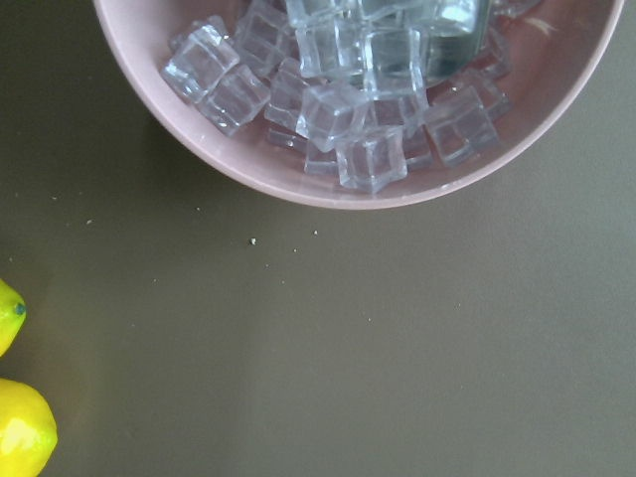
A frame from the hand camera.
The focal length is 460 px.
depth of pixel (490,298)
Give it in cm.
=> 27.7 centimetres
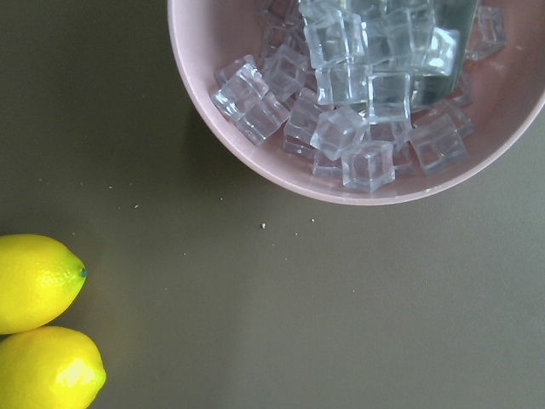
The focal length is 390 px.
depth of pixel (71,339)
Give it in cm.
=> 27.2 centimetres
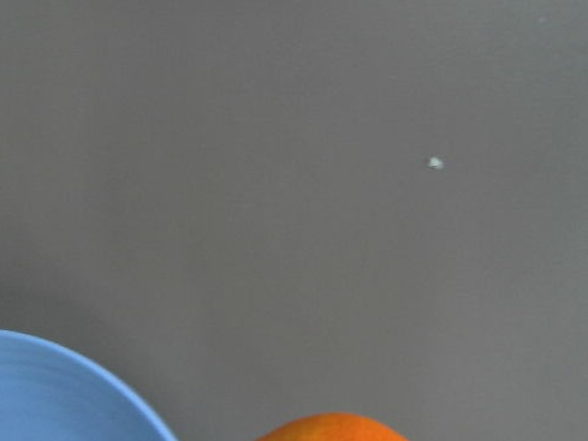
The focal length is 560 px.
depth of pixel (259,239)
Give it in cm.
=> 26.5 centimetres
